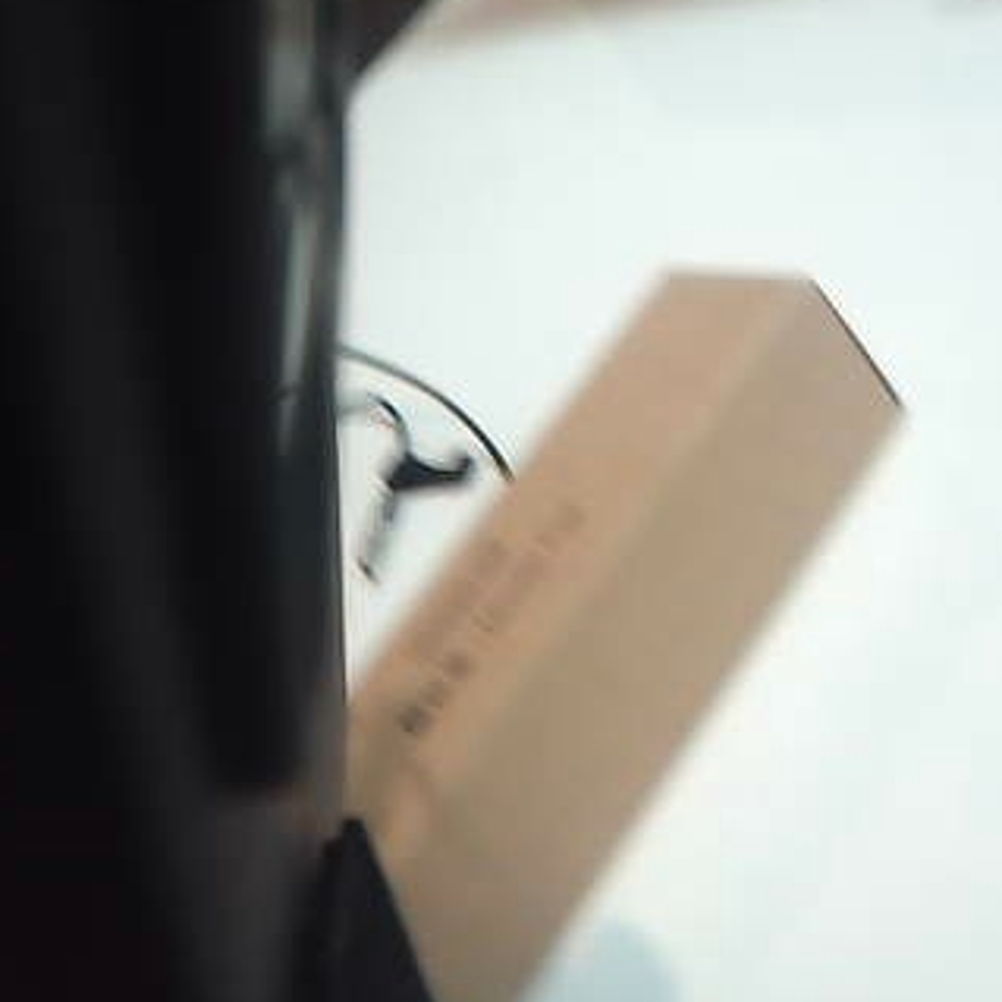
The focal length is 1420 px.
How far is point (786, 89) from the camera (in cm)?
68.2
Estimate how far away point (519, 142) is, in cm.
83.3
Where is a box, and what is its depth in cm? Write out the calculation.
Position in the image: (566, 651)
Opposite edges: (459, 553), (698, 709)
Size in pixels = √((698 − 459)² + (709 − 553)²) = 285 px
Actual size ≈ 8.6 cm
Distance from the camera = focal length × actual size ÷ size in pixels = 1420 × 8.6 ÷ 285 = 42.8 cm
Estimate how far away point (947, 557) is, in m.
0.427
